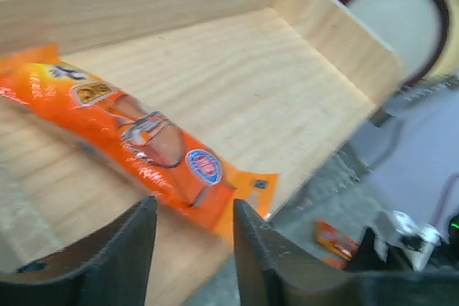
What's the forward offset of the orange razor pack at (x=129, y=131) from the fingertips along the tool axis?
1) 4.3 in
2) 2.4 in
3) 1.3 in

2

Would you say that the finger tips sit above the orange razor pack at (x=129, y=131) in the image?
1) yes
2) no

2

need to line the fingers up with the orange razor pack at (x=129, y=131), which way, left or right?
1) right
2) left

2

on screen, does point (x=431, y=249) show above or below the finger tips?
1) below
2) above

1

